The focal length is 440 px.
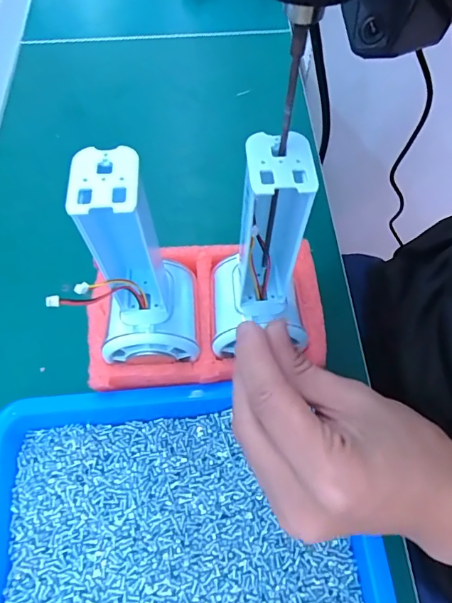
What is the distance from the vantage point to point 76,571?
24.1cm

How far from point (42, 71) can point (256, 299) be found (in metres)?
0.379

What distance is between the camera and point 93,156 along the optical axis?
170 millimetres

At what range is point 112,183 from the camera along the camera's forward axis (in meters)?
0.165

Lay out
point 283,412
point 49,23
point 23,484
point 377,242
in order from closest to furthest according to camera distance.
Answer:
point 283,412 → point 23,484 → point 49,23 → point 377,242

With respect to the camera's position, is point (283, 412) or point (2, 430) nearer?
point (283, 412)

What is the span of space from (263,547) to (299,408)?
119 millimetres

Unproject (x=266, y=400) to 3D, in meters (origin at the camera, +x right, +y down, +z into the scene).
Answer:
(0.016, 0.038, 0.170)

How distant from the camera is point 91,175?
0.544 ft

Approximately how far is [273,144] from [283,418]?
0.350 feet

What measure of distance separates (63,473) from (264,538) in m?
0.122

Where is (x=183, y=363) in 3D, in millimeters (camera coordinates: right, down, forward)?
(-25, 37, 260)

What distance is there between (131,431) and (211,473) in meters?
0.057

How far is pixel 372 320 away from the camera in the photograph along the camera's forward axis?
42.2 cm

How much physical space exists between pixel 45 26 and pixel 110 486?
54.2 cm

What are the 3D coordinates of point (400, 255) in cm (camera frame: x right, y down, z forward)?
(17.4, -4.6, 43.7)

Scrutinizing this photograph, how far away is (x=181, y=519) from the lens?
9.87 inches

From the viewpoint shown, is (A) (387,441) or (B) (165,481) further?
(B) (165,481)

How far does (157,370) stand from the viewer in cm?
25.8

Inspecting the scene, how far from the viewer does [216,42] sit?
0.479 metres

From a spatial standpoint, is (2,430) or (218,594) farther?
(2,430)

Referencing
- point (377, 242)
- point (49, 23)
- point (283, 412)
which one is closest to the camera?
point (283, 412)

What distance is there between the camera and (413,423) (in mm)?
187
